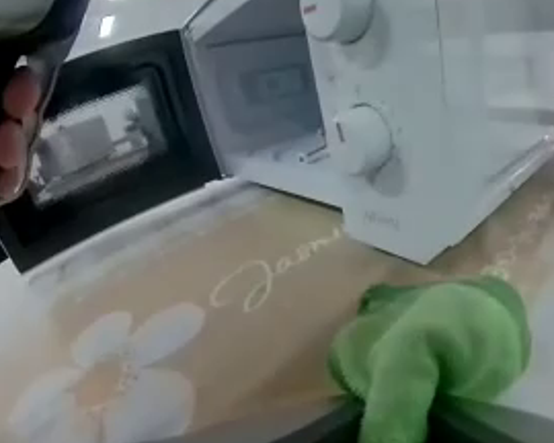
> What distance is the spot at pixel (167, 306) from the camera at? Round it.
Roughly 11in from the viewpoint.
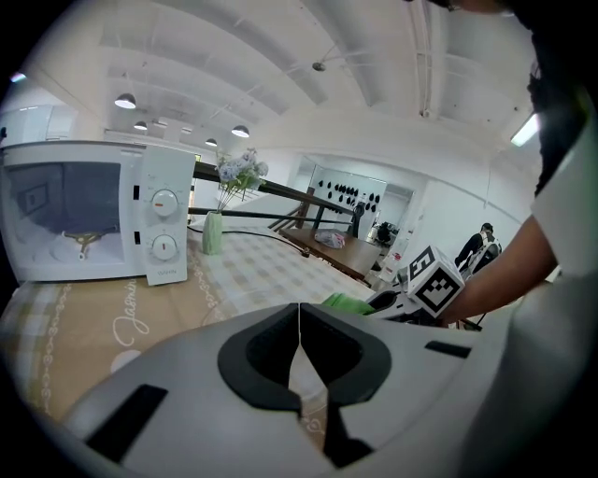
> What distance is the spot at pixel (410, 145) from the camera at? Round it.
Roughly 80in from the viewpoint.
